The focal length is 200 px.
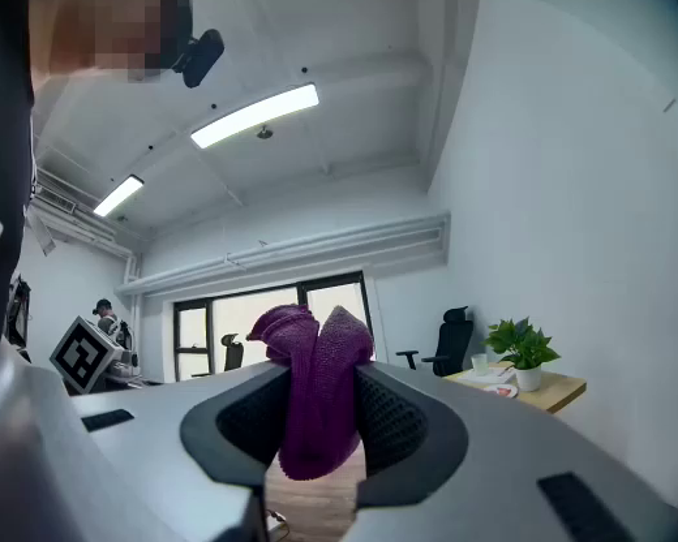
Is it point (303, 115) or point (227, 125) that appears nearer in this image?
point (227, 125)

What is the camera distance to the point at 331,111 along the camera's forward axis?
1923mm

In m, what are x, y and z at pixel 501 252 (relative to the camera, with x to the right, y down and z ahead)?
(1.213, -0.135, 1.254)

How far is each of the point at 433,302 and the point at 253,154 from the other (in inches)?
116.18

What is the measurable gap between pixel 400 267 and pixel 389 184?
1160 mm

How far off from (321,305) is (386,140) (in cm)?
249.6

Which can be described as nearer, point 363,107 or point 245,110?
point 245,110

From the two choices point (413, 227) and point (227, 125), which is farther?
point (413, 227)

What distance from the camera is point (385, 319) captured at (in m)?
2.279

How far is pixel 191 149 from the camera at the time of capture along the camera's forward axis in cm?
179.9

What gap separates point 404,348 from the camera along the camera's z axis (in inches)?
84.93

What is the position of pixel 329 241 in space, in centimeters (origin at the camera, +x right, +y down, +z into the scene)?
(-10.6, -32.1, 213.2)

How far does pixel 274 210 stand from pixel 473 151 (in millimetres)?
2461

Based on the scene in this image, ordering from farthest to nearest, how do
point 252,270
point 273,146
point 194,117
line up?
point 252,270
point 273,146
point 194,117

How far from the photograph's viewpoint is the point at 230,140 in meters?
1.938

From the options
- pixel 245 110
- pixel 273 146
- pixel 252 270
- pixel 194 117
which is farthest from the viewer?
pixel 252 270

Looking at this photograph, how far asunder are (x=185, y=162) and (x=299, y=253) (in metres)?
2.018

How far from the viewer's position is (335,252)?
255.3 cm

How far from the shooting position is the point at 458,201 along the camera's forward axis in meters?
1.709

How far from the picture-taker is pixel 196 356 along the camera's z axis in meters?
2.805

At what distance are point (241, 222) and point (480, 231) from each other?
297.3 centimetres

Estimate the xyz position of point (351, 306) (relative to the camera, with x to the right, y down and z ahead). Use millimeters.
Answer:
(170, 490, 2674)

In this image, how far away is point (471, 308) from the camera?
183.7cm
